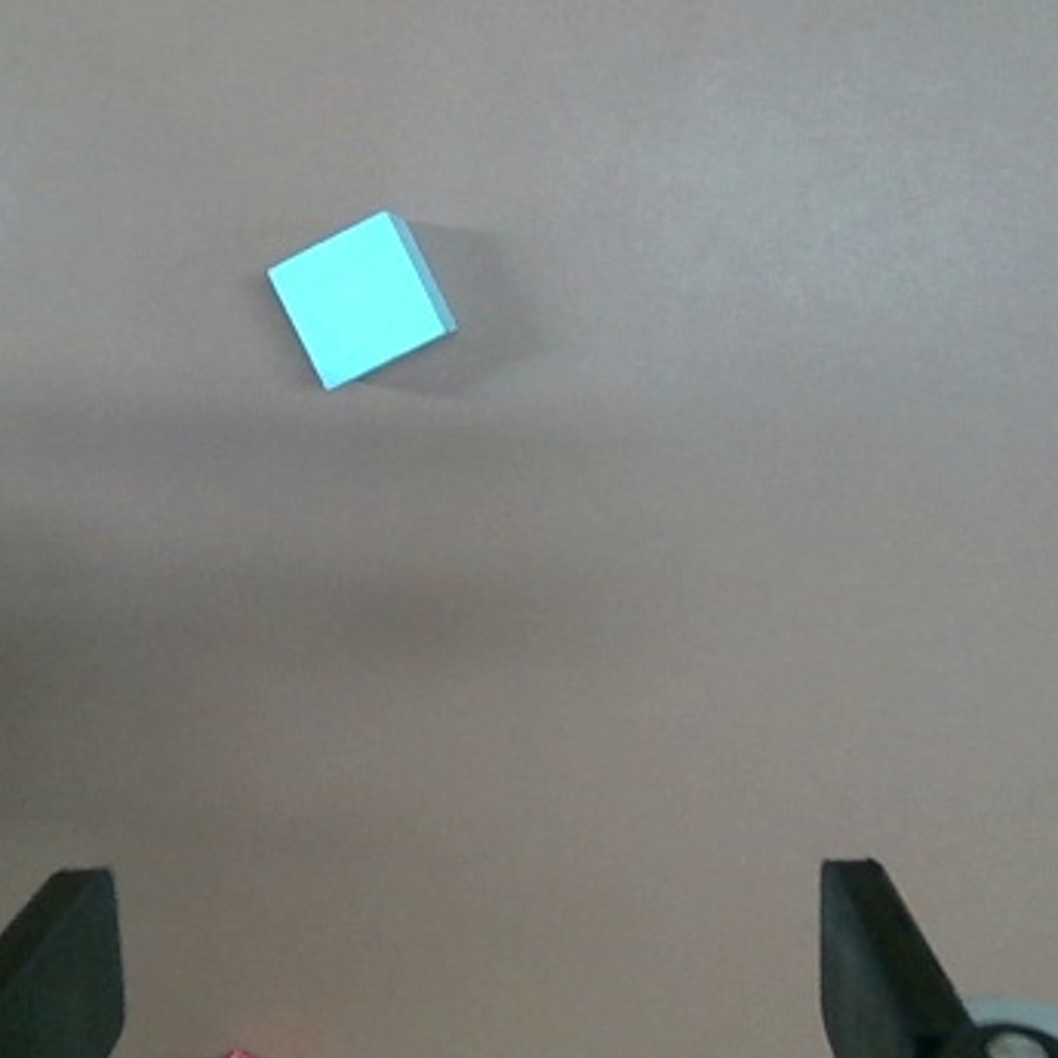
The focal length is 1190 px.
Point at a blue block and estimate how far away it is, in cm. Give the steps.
Pixel: (364, 299)
Edges: (295, 331), (425, 267)
Size in the image = sqrt((425 - 295)^2 + (331 - 267)^2) = 145 px
Actual size: about 6.3 cm
Distance from the camera = focal length * actual size / size in the image = 1190 * 6.3 / 145 = 51.7 cm
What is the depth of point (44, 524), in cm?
60.0
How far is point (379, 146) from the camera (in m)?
0.571
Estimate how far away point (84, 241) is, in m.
0.582
